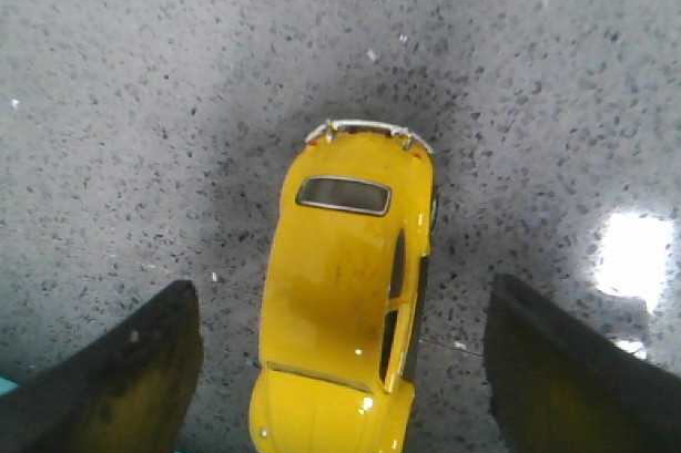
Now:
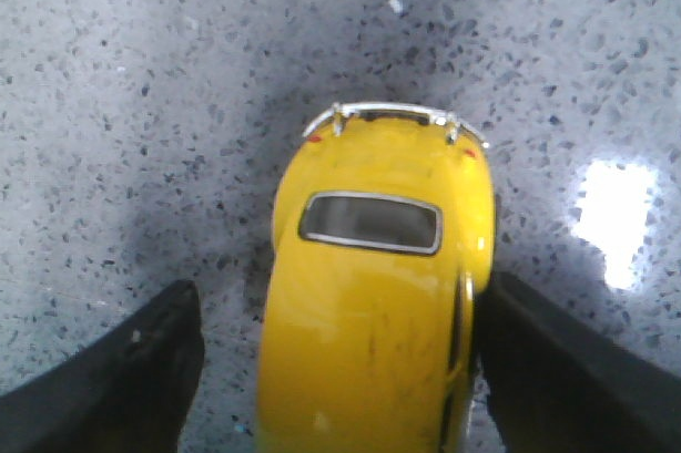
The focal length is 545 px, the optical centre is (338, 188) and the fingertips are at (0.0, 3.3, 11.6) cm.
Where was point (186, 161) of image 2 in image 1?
[220, 161]
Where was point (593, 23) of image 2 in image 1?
[505, 70]
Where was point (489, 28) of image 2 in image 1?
[435, 72]
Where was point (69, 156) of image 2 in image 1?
[135, 157]
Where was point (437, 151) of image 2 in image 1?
[395, 153]
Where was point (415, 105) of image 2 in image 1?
[382, 123]
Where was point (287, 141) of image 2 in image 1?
[293, 148]
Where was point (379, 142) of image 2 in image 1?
[355, 146]
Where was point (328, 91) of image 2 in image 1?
[323, 113]
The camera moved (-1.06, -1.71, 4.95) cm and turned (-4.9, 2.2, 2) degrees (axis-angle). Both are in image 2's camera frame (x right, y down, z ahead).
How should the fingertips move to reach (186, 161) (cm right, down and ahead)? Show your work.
In image 1: (220, 161)
Lens distortion: small
With the camera's turn undone = (220, 161) rotated by (4.9, -2.2, -2) degrees = (195, 118)
Shift in y = 118 - 161 = -43 px
Pixels from centre = 118 - 188 = -70 px
Depth = (focal length * move down - pixels from centre * move ahead) / shift = (545 * (-1.71) - (-70) * 4.95) / (-43) = (-931.95 - (-346.5)) / (-43) = -585.45 / (-43) = 13.6 cm
Right of the camera = (x - centre x) * depth / focal length = (186 - 338) * 13.6 / 545 = -3.8 cm
Down from the camera = (y - centre y) * depth / focal length = (161 - 188) * 13.6 / 545 = -0.7 cm
From the fingertips = (right, down, depth) - fingertips = (-3.8, -0.7, 13.6) - (0.0, 3.3, 11.6) = (-3.8, -4.0, 2.0) cm
Would closing now pinch that exact spot? no
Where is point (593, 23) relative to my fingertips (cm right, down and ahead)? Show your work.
In image 1: (505, 70)
Lens distortion: small
With the camera's turn undone = (505, 70) rotated by (4.9, -2.2, -2) degrees = (481, 16)
Shift in x = 481 - 593 = -112 px
Pixels from centre = 481 - 338 = 143 px
Depth = (focal length * move right - pixels from centre * move ahead) / shift = (545 * (-1.06) - 143 * 4.95) / (-112) = (-577.7 - 707.85) / (-112) = -1285.55 / (-112) = 11.5 cm
Right of the camera = (x - centre x) * depth / focal length = (593 - 338) * 11.5 / 545 = 5.4 cm
Down from the camera = (y - centre y) * depth / focal length = (23 - 188) * 11.5 / 545 = -3.5 cm
From the fingertips = (right, down, depth) - fingertips = (5.4, -3.5, 11.5) - (0.0, 3.3, 11.6) = (5.4, -6.8, -0.1) cm
Would closing now pinch that exact spot? no
